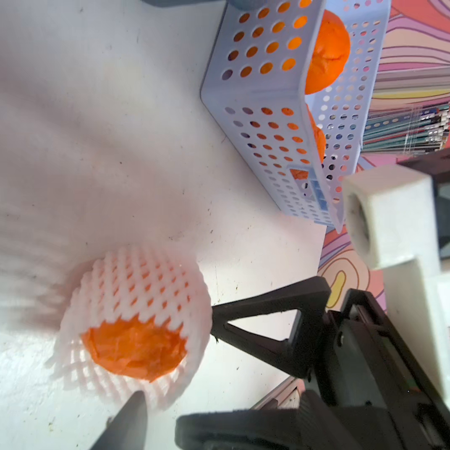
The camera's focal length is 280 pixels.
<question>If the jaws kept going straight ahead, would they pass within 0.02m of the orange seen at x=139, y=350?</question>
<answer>No.</answer>
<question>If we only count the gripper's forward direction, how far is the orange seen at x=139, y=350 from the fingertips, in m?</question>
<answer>0.033m.</answer>
